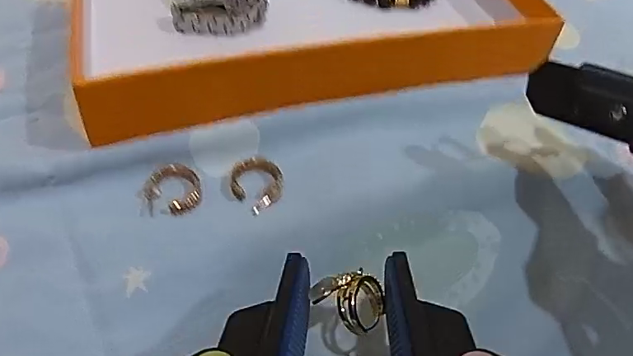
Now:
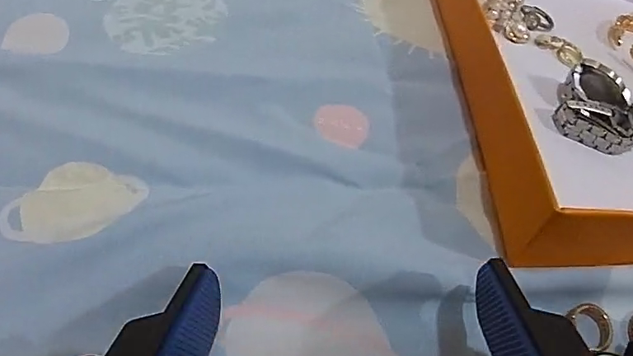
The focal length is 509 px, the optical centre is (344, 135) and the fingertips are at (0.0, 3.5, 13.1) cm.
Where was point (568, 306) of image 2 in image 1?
[150, 172]
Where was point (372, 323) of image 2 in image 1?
out of view
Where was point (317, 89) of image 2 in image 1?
out of view
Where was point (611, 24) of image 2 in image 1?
out of view
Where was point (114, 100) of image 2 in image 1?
out of view
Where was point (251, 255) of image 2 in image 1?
out of view
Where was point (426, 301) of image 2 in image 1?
[26, 190]
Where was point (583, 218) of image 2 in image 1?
[109, 84]
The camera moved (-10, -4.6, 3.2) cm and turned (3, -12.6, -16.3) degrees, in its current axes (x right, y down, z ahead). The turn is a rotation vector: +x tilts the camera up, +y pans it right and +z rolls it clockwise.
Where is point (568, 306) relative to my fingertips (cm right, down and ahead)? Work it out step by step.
Match in image 1: (150, 172)
Lens distortion: too large to triangulate
Depth ≈ 14.2 cm
Right of the camera ≈ 7.0 cm
Down from the camera ≈ 5.4 cm
Offset = (right, down, depth) - fingertips = (7.0, 5.4, 14.2) - (0.0, 3.5, 13.1) = (7.0, 1.9, 1.1) cm
Would closing now pinch that exact spot? no
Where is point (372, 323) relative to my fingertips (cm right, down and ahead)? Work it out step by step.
Match in image 1: out of view, so can't triangulate
Depth ≈ 13.0 cm
Right of the camera ≈ 0.8 cm
Down from the camera ≈ 5.0 cm
Offset = (right, down, depth) - fingertips = (0.8, 5.0, 13.0) - (0.0, 3.5, 13.1) = (0.8, 1.5, -0.1) cm
Would closing now pinch that exact spot? maybe
